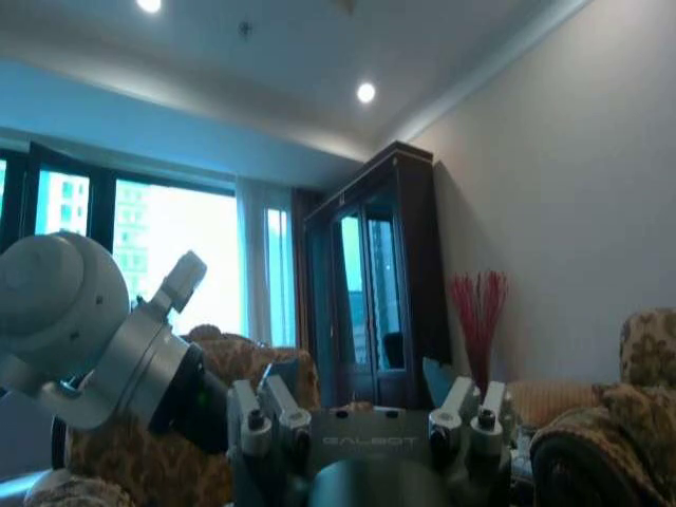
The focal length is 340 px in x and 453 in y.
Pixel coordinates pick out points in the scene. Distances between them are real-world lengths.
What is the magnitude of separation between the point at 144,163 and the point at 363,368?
2.516m

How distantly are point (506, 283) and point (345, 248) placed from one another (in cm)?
139.4

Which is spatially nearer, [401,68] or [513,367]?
[513,367]

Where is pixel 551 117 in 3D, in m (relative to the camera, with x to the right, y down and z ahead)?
(1.276, -0.637, 2.067)

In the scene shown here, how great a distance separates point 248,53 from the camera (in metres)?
2.427

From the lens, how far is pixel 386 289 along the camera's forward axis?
105.22 inches

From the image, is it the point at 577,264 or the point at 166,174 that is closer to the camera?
the point at 577,264

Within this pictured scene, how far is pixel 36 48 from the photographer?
2056mm

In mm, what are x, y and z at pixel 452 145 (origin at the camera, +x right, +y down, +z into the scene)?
(869, -661, 2681)

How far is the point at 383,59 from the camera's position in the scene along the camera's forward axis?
8.427 feet

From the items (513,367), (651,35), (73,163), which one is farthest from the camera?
(73,163)

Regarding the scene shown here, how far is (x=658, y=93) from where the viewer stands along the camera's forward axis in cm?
166.4

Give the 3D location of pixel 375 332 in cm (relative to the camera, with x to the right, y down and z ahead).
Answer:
(27.1, 44.3, 273.7)

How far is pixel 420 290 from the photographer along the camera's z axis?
8.218 feet

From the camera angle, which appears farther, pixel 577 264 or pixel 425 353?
pixel 425 353

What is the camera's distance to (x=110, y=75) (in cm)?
224.9

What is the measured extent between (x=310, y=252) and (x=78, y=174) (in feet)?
7.103

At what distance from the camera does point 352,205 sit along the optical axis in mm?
3084

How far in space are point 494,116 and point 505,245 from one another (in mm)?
687

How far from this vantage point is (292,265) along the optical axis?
12.396 ft

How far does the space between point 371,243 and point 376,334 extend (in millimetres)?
553

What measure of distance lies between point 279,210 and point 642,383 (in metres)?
3.238

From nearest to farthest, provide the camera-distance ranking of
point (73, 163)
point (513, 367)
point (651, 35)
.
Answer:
point (651, 35), point (513, 367), point (73, 163)
